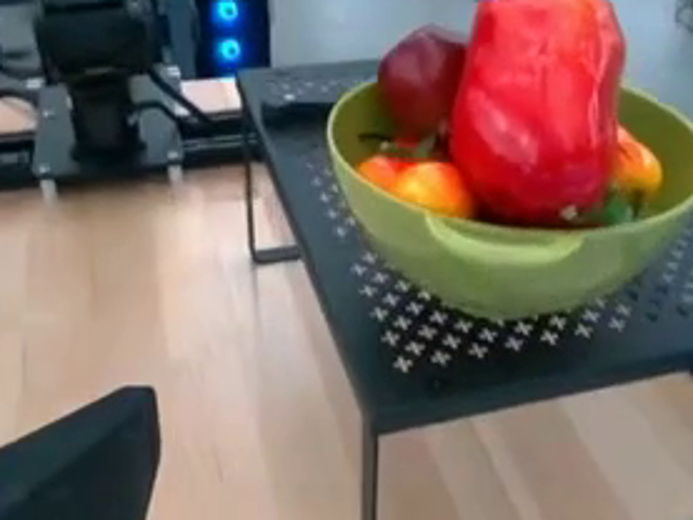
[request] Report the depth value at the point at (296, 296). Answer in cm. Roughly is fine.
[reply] Approx. 60 centimetres
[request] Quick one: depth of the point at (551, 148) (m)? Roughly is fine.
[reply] Approx. 0.26 metres
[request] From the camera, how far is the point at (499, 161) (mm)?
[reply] Approx. 270 millimetres
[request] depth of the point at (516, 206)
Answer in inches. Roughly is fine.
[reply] Approx. 11 inches
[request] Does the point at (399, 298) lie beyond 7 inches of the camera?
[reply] Yes
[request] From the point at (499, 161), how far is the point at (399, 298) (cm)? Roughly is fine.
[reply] Approx. 10 centimetres
